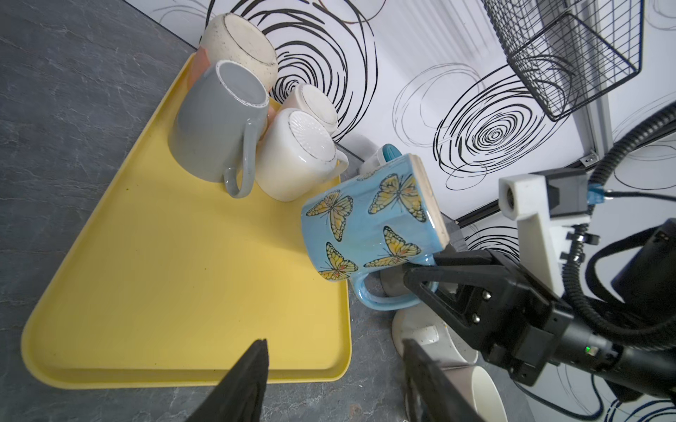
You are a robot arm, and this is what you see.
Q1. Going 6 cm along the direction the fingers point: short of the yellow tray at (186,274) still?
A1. Yes.

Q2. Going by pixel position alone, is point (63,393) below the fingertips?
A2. Yes.

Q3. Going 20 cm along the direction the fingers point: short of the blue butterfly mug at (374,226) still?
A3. No.

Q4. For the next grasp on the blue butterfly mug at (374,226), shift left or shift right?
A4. Right.

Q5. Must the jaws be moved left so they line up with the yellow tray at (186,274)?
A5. Yes.

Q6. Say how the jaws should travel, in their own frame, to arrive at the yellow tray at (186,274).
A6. Left by 13.4 cm, then down by 5.4 cm, then forward by 11.0 cm.

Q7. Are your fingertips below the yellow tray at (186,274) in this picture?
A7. Yes.

